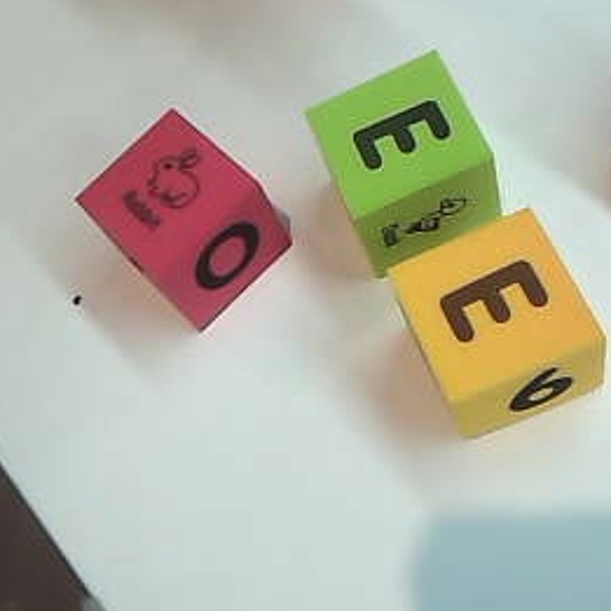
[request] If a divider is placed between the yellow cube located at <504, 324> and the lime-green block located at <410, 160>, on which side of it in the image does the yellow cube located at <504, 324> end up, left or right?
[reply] right
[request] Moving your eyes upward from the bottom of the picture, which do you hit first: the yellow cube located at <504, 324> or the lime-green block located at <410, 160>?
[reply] the yellow cube
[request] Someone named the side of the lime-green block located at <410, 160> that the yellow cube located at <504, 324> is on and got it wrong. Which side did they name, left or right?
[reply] left
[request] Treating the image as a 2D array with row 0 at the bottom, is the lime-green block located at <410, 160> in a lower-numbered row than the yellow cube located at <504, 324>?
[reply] no
